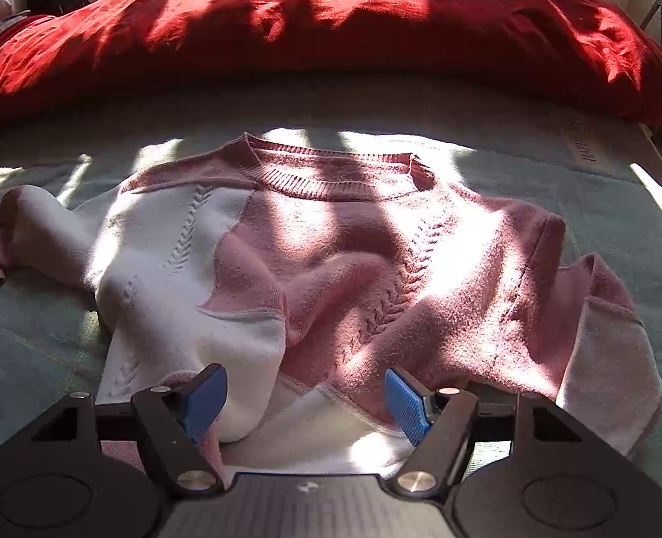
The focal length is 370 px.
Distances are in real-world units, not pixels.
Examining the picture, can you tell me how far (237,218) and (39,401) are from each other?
275mm

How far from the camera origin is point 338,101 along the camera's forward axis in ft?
1.597

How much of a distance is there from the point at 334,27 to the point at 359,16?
0.135 feet

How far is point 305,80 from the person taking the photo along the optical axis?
52.6cm

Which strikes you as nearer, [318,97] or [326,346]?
[326,346]

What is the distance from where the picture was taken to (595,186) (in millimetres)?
394

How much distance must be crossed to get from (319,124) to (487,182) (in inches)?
8.68

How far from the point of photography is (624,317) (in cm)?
24.8

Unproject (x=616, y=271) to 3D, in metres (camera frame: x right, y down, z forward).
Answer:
(0.312, -0.002, 0.321)

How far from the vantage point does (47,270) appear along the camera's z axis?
340 millimetres

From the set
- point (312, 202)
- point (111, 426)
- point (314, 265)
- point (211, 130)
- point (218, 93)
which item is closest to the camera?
point (111, 426)

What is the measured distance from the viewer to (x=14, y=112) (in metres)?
0.560

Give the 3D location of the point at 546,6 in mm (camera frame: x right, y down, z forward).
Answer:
(399, -477, 468)

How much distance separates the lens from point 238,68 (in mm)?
509

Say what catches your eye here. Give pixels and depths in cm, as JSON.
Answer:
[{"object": "duvet", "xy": [320, 31], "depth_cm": 46.3}]

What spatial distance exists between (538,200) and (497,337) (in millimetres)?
204

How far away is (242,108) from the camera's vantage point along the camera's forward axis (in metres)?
0.498

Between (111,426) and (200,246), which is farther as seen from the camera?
(200,246)
